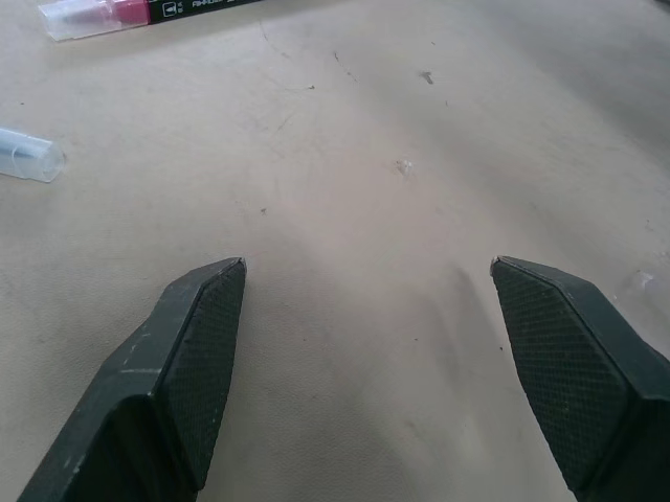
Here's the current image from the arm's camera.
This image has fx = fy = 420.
1. What's the spatial distance between the spot at 381,445 and the spot at 595,405?
A: 0.235 m
B: 0.046 m
C: 0.136 m
D: 0.079 m
B: 0.046 m
2. Out of the spot at 304,258 and the spot at 342,430, which one is the farther away?
A: the spot at 304,258
B: the spot at 342,430
A: the spot at 304,258
3. please estimate depth for the spot at 563,159
A: 1.139 m
B: 0.304 m
C: 0.588 m
D: 0.157 m
D: 0.157 m
